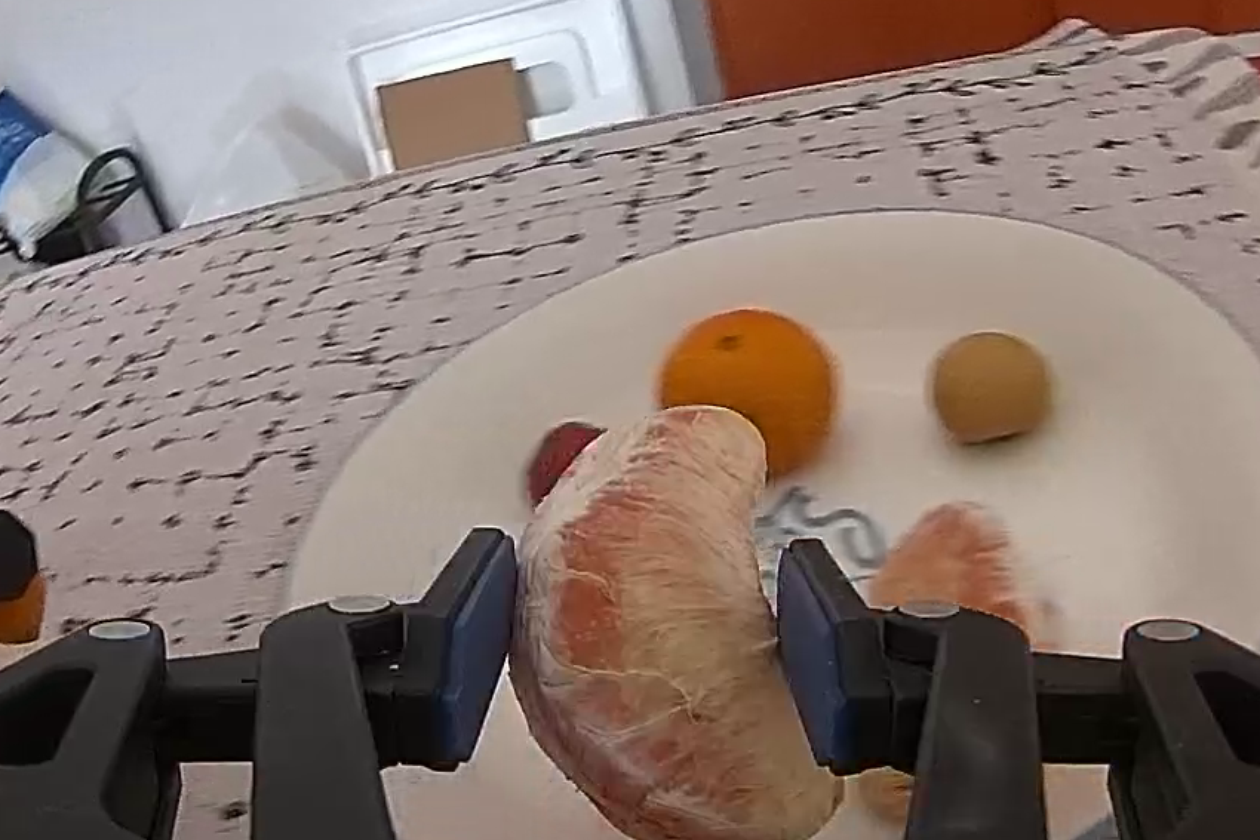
Which half of the picture (right or left) would you mask so that the part of the white round ceramic plate near <1159, 494> stays visible? Left.
From the camera's view, does putting your hand on the right side of the large orange near <756, 366> and pushing move the large orange near <756, 366> toward the tan round fruit near <987, 380>? No.
Which direction, right or left, in the image should the large orange near <756, 366> be carried to place it onto the tan round fruit near <987, 380>? Right.
